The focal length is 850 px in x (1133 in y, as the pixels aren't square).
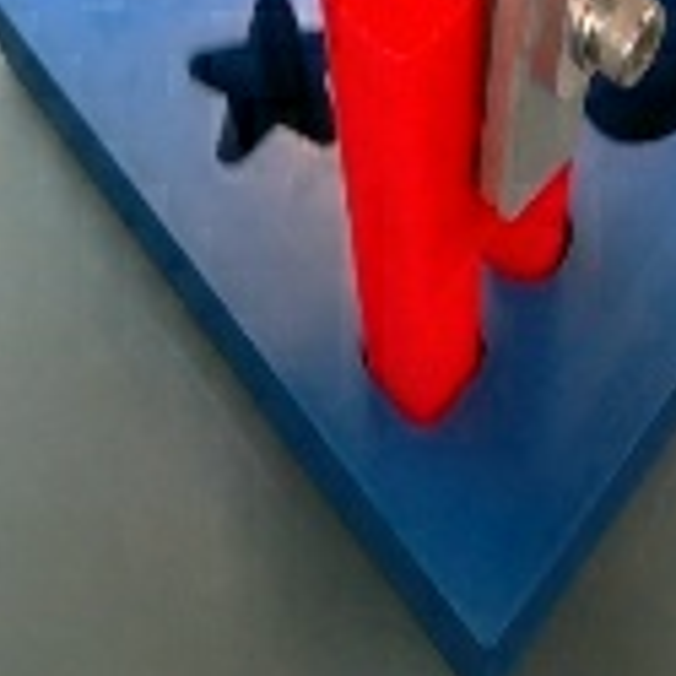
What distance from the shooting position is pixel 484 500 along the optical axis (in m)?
0.175

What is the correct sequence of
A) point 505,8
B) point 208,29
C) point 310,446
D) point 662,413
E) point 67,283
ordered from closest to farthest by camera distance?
point 505,8
point 662,413
point 310,446
point 208,29
point 67,283

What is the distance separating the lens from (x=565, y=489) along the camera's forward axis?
0.569ft

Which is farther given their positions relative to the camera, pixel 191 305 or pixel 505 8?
pixel 191 305

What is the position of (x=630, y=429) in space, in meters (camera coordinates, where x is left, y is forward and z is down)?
(-0.062, 0.176, 0.015)

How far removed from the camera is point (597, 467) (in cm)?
17.4

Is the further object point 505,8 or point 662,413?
point 662,413

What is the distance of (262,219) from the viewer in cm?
20.5

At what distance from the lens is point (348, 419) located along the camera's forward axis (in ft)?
0.607

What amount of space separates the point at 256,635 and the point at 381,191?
116 mm

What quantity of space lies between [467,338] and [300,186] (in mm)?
57

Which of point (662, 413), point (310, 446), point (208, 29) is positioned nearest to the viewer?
point (662, 413)

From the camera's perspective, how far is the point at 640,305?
0.185 m

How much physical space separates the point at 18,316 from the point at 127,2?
0.079 metres

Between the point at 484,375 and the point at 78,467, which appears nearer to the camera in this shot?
the point at 484,375

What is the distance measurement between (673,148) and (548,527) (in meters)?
0.079

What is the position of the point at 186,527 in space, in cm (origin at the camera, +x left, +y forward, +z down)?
(4.0, 23.3, 3.8)

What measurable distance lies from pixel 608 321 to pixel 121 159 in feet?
0.402

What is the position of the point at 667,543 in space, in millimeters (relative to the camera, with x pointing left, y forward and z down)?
(-86, 215, 40)

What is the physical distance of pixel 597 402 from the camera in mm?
179

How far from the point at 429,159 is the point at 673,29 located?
13.3 centimetres

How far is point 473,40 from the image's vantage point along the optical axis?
0.390 feet

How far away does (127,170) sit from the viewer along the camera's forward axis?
21.5 centimetres
